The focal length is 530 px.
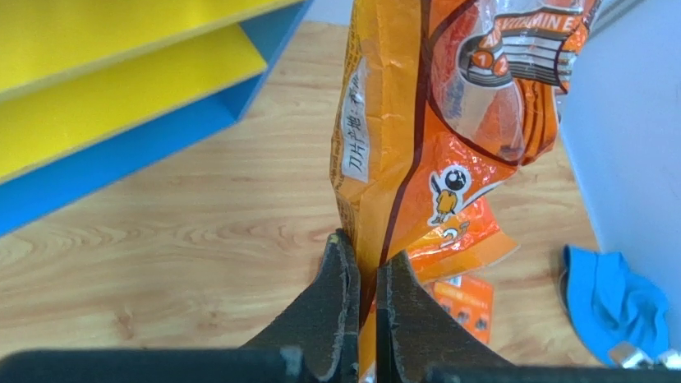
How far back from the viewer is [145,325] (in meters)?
0.583

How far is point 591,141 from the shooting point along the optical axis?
1001 millimetres

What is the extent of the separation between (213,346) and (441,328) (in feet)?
1.846

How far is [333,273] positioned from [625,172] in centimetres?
98.7

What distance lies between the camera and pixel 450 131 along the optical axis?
0.352 ft

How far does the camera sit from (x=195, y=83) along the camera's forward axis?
54.7 cm

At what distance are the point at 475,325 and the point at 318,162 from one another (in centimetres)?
31.3

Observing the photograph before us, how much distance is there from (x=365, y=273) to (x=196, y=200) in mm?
570

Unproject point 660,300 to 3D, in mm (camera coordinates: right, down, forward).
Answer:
(547, 186, 876)

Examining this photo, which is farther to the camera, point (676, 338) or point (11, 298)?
point (676, 338)

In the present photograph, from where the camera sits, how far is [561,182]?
95.1cm

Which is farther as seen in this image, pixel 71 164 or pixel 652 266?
pixel 652 266

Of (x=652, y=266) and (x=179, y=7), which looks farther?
(x=652, y=266)

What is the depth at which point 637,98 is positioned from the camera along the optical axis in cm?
91.5

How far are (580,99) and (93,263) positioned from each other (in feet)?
2.919

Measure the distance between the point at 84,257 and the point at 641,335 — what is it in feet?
2.748

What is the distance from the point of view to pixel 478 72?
102 millimetres

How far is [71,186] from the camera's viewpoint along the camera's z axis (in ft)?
1.942

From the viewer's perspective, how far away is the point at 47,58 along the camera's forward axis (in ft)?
1.166

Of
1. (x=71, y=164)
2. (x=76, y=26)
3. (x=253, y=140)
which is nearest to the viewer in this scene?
(x=76, y=26)

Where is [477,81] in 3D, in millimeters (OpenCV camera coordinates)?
(27, -21, 102)

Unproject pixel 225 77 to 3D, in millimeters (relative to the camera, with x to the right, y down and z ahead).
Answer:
(-119, -119, 564)

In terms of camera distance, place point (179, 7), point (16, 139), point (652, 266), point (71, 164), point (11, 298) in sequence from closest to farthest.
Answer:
point (179, 7)
point (16, 139)
point (11, 298)
point (71, 164)
point (652, 266)
